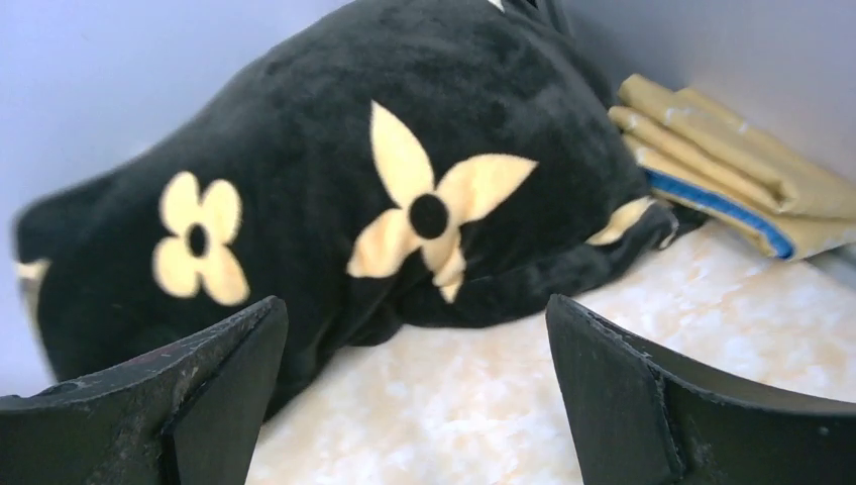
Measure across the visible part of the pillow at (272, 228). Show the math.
True size ≈ 57.1 cm
Opposite edges: (38, 327), (608, 88)
Size in pixels = √((608 − 38)² + (327 − 88)²) = 618 px
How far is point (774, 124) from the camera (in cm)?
31.9
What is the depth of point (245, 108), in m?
0.366
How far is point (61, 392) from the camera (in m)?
0.069
